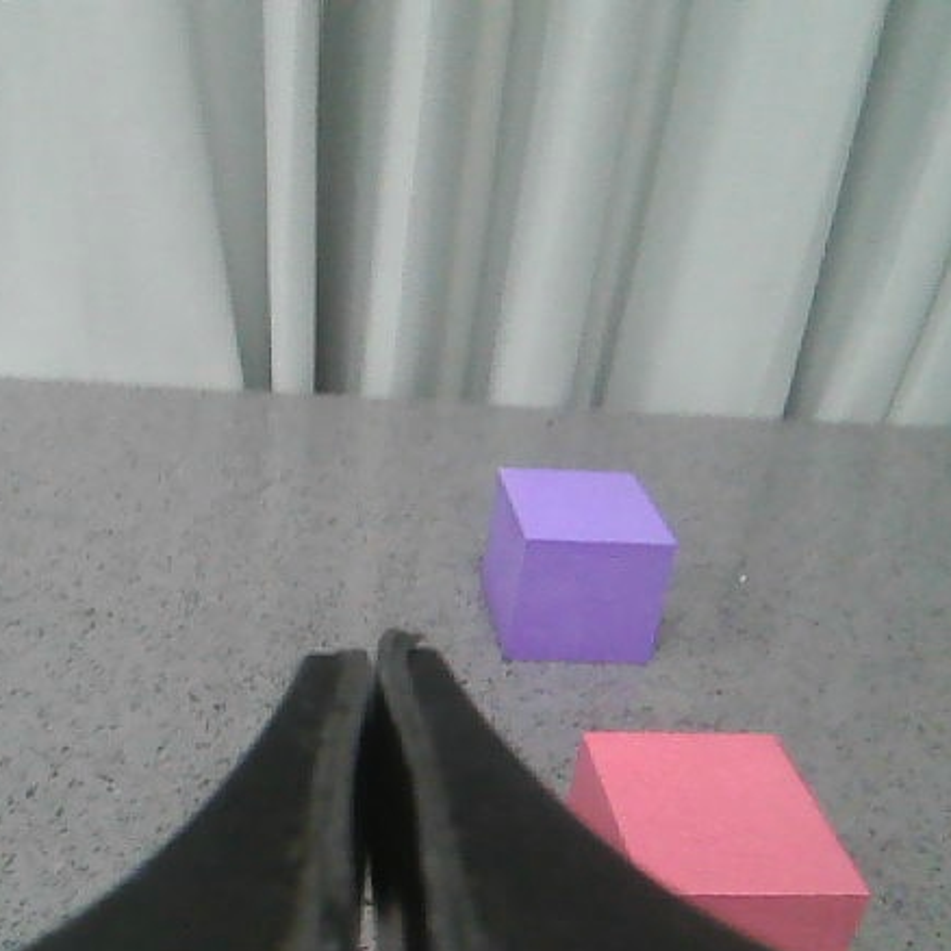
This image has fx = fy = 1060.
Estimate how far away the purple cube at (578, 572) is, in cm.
44.9
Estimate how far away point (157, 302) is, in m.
0.644
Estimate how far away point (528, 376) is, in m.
0.677
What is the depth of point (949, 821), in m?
0.377
